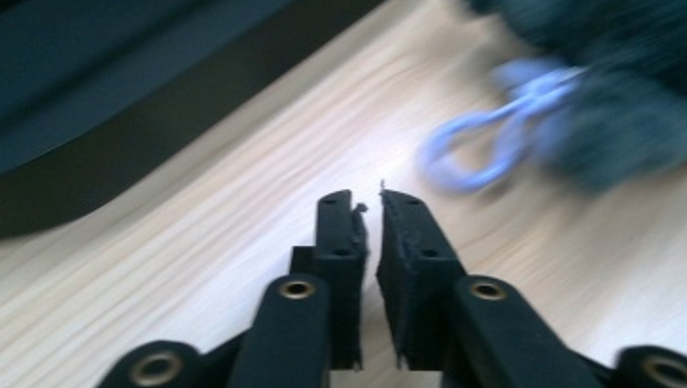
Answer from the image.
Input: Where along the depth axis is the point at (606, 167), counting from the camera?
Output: about 4.9 inches
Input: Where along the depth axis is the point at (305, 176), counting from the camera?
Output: about 5.7 inches
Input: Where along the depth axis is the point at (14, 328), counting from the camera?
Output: about 4.6 inches
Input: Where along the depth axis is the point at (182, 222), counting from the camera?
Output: about 5.3 inches
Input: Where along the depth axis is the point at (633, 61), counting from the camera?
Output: about 5.1 inches
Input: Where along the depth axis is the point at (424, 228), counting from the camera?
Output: about 3.4 inches
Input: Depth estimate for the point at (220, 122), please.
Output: about 6.2 inches
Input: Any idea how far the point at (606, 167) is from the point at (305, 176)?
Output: about 3.7 inches
